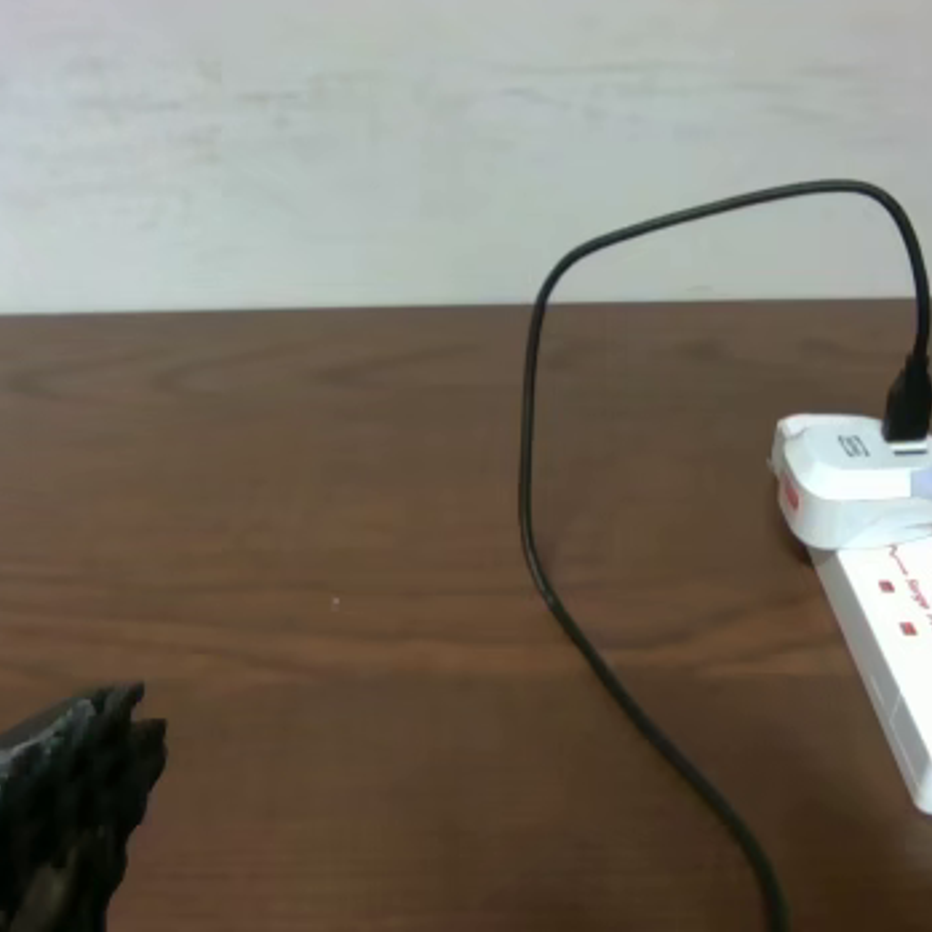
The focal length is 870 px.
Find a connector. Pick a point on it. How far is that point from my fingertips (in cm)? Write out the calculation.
Where the fingertips would meet: at (553, 765), depth ≈ 9.5 cm
Connector: at (911, 399), depth ≈ 34.0 cm
Forward = object depth − fingertip depth = 34.0 − 9.5 = 24.5 cm
Right of the fingertips ≈ 14.1 cm
Down from the fingertips ≈ -5.4 cm
Straight-line distance = √(forward² + right² + down²) = √(24.5² + 14.1² + (-5.4)²) = 28.8 cm
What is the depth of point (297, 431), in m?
0.474
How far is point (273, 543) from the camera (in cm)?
38.8
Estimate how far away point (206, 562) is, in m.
0.379
